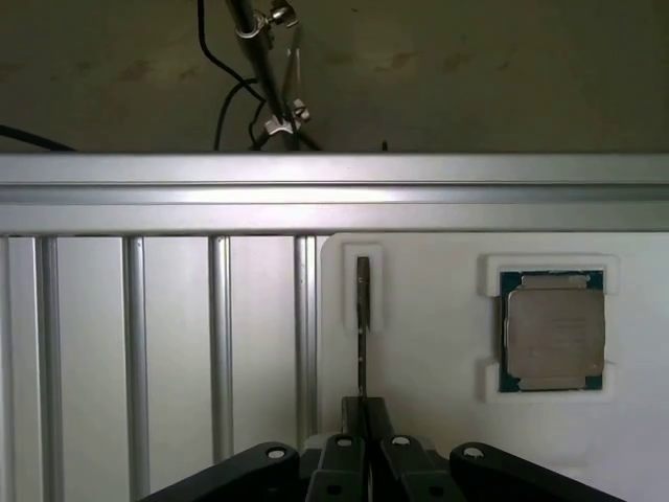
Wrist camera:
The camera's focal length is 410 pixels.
Question: Is pixel x=503, y=55 nearer to the point the photo was taken from than pixel x=179, y=455?
A: No B: Yes
Answer: A

Question: Quick check: how far is pixel x=616, y=456 from pixel x=430, y=263?
A: 26.5 centimetres B: 12.3 centimetres
Answer: B

Question: What's the depth of pixel x=637, y=371 in this frame?
A: 36.3 centimetres B: 18.5 centimetres C: 71.0 centimetres
Answer: B

Question: camera to pixel x=430, y=263 distance pls
A: 32.1 centimetres B: 18.3 centimetres
Answer: B

Question: For this image, determine the depth of pixel x=616, y=456.
A: 8.5 centimetres B: 40.3 centimetres C: 18.5 centimetres D: 3.9 centimetres
Answer: C

Question: Work out how far pixel x=391, y=186 is from the camera's viewpoint.
A: 97.4 centimetres B: 32.8 centimetres C: 19.1 centimetres D: 56.5 centimetres
Answer: C

Question: Any idea how far pixel x=503, y=55 is from pixel x=179, y=455?
A: 82.6 centimetres B: 58.0 centimetres C: 167.3 centimetres D: 117.5 centimetres
Answer: D

